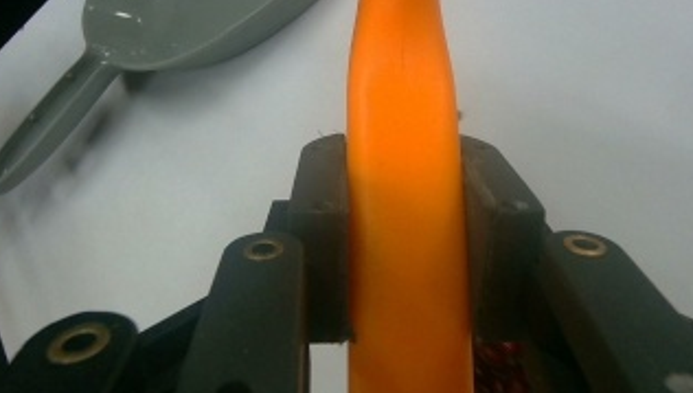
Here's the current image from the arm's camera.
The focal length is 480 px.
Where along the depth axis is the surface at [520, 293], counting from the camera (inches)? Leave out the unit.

3.1

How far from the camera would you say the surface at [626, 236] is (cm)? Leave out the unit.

16.7

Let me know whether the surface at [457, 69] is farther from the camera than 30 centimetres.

no

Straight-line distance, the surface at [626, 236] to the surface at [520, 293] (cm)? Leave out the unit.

11.2

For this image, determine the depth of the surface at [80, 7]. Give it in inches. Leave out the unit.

15.4

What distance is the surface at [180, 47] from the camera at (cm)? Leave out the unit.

31.6

